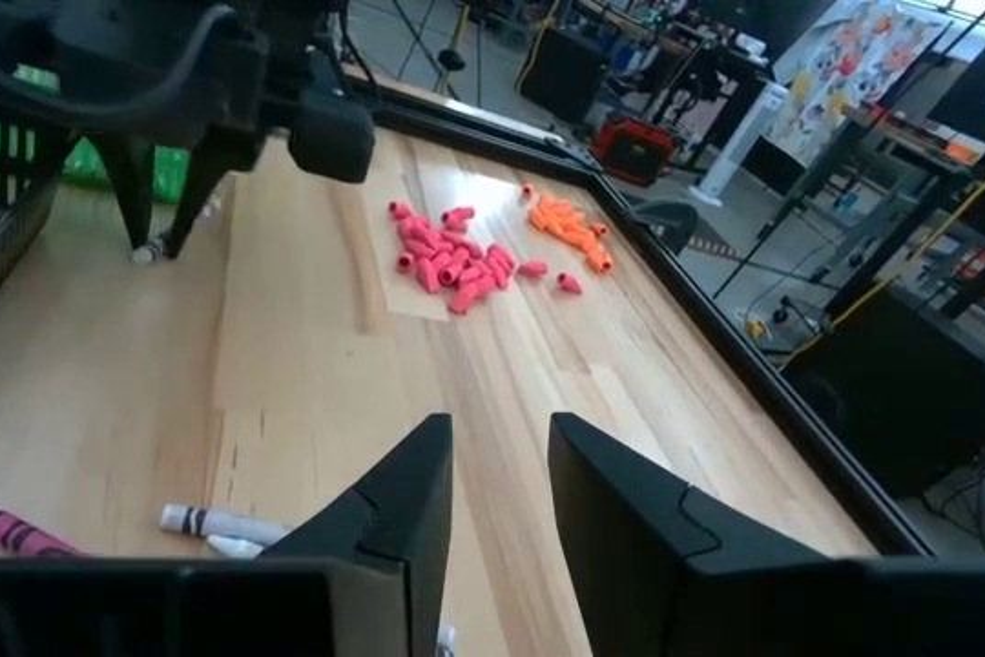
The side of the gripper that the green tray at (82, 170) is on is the left.
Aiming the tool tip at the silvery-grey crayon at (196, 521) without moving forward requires 0.098 m to the left and 0.077 m down.
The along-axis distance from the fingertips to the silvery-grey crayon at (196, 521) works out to 0.071 m.
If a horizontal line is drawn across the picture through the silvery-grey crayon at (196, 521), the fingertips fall above it.
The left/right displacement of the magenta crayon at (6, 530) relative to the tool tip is 0.146 m to the left.
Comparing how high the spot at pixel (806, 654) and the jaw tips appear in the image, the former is lower.
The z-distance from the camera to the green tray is 0.326 m.
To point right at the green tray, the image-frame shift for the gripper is up.
